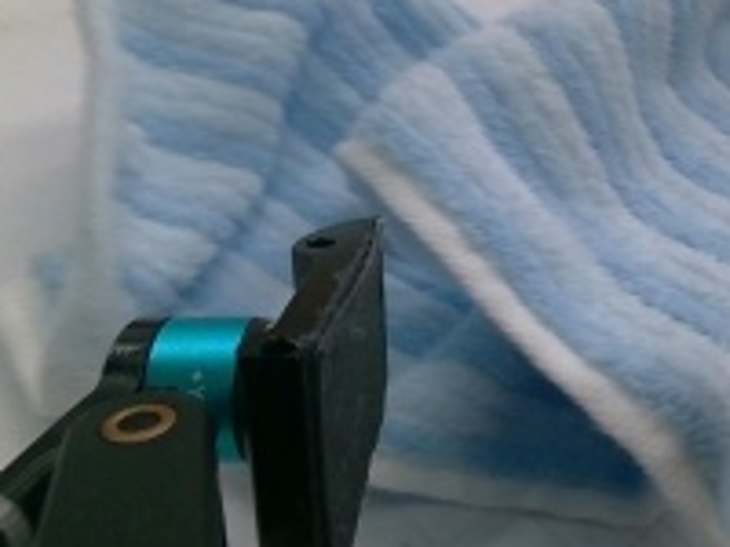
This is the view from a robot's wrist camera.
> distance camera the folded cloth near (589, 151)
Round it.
0.16 m.
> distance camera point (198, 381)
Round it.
0.08 m.
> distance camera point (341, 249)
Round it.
0.09 m.
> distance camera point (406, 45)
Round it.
0.20 m.
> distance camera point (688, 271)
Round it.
0.15 m.
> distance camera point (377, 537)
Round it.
0.15 m.
